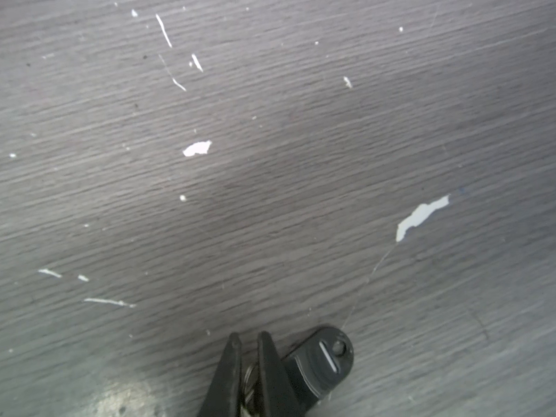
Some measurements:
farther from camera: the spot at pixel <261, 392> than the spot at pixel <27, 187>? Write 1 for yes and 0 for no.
0
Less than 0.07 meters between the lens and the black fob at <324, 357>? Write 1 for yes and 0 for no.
0
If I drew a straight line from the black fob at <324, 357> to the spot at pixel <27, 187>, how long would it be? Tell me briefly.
I'd say 0.144 meters.
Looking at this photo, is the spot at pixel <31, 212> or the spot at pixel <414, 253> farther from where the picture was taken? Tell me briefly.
The spot at pixel <414, 253> is the farther one.
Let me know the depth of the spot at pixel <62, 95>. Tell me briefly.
0.095 meters.
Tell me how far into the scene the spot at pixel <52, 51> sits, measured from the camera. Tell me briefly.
About 0.096 meters from the camera.
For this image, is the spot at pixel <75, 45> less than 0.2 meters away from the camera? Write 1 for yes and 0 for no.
1
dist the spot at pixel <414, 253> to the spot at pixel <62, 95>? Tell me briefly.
Somewhere around 0.177 meters.
